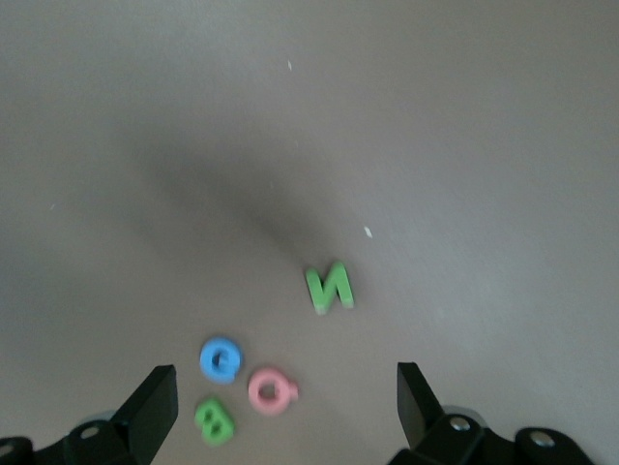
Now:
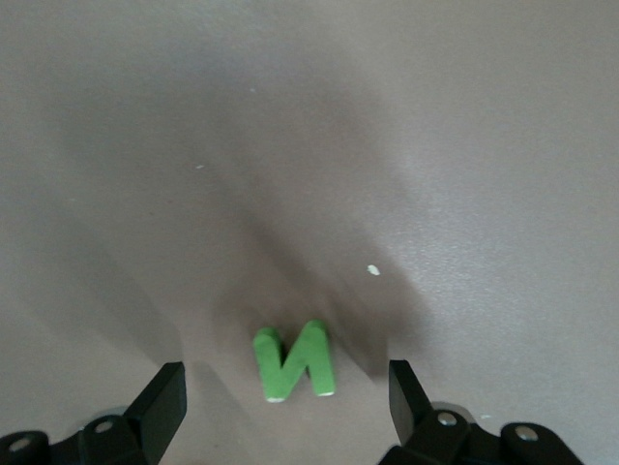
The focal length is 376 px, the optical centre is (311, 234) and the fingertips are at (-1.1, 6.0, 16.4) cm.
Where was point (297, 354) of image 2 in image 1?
[331, 281]
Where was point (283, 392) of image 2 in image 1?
[325, 308]
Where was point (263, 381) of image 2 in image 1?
[313, 299]
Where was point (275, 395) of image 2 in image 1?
[321, 310]
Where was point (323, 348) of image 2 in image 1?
[344, 277]
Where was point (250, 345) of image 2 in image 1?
[304, 278]
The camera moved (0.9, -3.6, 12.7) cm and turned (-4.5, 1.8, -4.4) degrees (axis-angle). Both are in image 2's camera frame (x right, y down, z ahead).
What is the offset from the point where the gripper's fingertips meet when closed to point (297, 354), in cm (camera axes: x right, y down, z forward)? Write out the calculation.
Match in image 1: (331, 281)
Lens distortion: small
With the camera's turn undone = (331, 281) rotated by (4.5, -1.8, 4.4) degrees = (317, 252)
Shift in y = 252 - 354 = -102 px
Pixels from centre = 252 - 234 = 18 px
Depth = (focal length × move down - pixels from centre × move ahead) / shift = (376 × (-3.6) - 18 × 12.7) / (-102) = (-1353.6 - 228.6) / (-102) = -1582.2 / (-102) = 15.5 cm
Right of the camera = (x - centre x) × depth / focal length = (297 - 311) × 15.5 / 376 = -0.6 cm
Down from the camera = (y - centre y) × depth / focal length = (354 - 234) × 15.5 / 376 = 4.9 cm
From the fingertips = (right, down, depth) - fingertips = (-0.6, 4.9, 15.5) - (-1.1, 6.0, 16.4) = (0.5, -1.1, -0.9) cm
Would the fingertips close on that exact spot? maybe
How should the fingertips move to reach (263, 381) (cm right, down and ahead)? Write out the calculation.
Match in image 1: (313, 299)
Lens distortion: small
With the camera's turn undone = (313, 299) rotated by (4.5, -1.8, 4.4) degrees = (297, 268)
Shift in y = 268 - 381 = -113 px
Pixels from centre = 268 - 234 = 34 px
Depth = (focal length × move down - pixels from centre × move ahead) / shift = (376 × (-3.6) - 34 × 12.7) / (-113) = (-1353.6 - 431.8) / (-113) = -1785.4 / (-113) = 15.8 cm
Right of the camera = (x - centre x) × depth / focal length = (263 - 311) × 15.8 / 376 = -2.0 cm
Down from the camera = (y - centre y) × depth / focal length = (381 - 234) × 15.8 / 376 = 6.2 cm
From the fingertips = (right, down, depth) - fingertips = (-2.0, 6.2, 15.8) - (-1.1, 6.0, 16.4) = (-0.9, 0.2, -0.6) cm
Would the fingertips close on that exact spot? yes
